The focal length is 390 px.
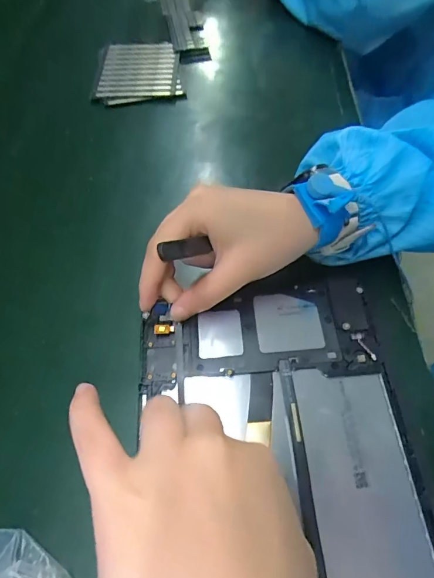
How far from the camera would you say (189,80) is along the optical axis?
435 millimetres

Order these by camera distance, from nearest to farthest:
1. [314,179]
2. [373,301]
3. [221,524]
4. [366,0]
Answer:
1. [221,524]
2. [314,179]
3. [373,301]
4. [366,0]

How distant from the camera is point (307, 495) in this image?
20.3 cm

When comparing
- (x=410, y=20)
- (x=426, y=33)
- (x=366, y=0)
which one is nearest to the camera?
(x=366, y=0)

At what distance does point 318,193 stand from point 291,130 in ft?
0.664

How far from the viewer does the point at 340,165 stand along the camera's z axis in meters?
0.276

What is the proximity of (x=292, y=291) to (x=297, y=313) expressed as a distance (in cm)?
1.6

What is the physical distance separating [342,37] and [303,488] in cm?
45.8

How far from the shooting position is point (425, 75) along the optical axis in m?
0.579

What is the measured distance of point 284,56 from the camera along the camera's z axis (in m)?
0.450

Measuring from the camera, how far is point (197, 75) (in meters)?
0.440

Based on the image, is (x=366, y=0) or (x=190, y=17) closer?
(x=366, y=0)

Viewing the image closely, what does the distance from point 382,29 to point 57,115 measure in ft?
1.206

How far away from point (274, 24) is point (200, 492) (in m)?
0.512

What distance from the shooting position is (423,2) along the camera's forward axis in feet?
1.361

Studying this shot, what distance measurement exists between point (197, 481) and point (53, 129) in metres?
0.382

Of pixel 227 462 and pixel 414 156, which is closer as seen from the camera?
pixel 227 462

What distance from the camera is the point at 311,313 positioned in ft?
0.844

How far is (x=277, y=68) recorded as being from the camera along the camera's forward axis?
0.450 m

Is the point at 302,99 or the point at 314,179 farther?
the point at 302,99

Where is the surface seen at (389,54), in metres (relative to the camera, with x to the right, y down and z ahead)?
(0.229, -0.311, 0.521)

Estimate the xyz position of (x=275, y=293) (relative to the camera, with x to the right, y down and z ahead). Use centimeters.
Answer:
(3.9, 0.3, 26.6)

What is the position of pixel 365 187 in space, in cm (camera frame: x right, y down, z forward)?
(9.6, -6.5, 25.3)
